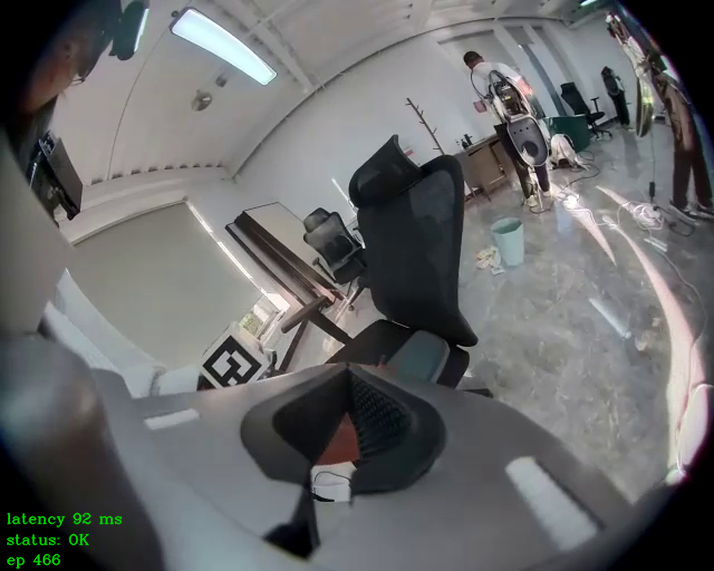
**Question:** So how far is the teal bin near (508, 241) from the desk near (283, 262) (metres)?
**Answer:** around 2.44 meters

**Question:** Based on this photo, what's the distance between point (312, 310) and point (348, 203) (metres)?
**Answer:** around 2.28 meters

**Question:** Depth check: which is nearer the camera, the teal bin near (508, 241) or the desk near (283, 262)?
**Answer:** the teal bin

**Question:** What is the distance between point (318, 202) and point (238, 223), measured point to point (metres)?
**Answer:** around 1.30 meters

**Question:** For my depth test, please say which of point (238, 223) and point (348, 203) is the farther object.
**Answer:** point (348, 203)

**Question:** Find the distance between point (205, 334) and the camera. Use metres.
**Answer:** around 1.48 meters

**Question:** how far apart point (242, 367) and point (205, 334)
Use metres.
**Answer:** around 2.05 meters

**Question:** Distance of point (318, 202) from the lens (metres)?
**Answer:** around 2.63 meters

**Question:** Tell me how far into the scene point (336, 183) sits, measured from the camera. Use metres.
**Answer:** around 2.44 meters

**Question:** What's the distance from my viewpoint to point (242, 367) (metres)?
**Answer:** around 0.17 meters

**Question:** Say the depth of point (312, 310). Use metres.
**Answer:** around 0.79 meters

